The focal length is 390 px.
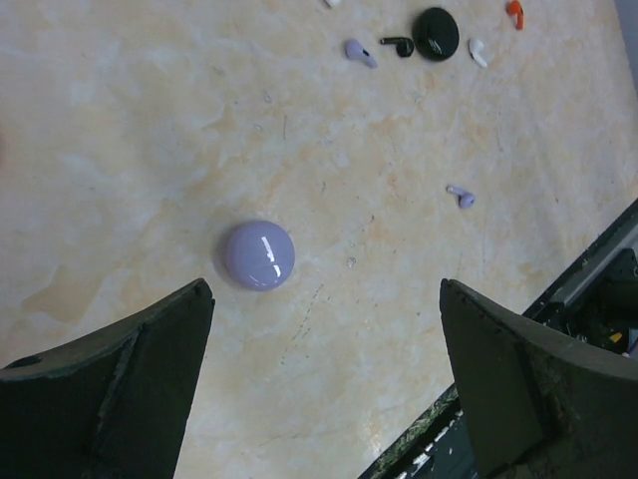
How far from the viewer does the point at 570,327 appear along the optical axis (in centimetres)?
47.3

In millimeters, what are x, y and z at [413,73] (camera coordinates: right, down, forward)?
(84, -157, 366)

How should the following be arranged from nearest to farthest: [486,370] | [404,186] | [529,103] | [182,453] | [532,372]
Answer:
[532,372] < [486,370] < [182,453] < [404,186] < [529,103]

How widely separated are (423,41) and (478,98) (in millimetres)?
96

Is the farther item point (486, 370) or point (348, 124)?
point (348, 124)

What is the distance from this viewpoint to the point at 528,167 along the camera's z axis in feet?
1.490

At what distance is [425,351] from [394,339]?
4.0cm

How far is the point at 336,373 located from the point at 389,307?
0.243 feet

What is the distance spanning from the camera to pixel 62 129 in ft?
0.745

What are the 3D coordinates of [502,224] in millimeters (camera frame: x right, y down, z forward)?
(197, -18, 428)

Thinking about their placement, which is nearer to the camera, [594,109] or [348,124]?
[348,124]

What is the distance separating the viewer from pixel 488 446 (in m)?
0.100

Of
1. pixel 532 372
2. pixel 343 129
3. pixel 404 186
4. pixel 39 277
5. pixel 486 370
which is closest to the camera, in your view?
pixel 532 372

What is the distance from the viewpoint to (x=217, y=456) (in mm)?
268

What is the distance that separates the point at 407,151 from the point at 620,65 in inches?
18.06

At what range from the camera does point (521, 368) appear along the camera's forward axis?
83 millimetres

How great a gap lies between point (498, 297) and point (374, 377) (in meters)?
0.178

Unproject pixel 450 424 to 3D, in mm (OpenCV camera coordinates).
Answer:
(124, 181, 379)

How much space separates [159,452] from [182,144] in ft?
0.677

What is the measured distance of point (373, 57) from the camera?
1.122 feet

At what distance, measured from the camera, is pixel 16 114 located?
8.53 inches

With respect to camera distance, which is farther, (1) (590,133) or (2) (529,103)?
(1) (590,133)

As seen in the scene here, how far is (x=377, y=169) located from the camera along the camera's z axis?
34.2 cm
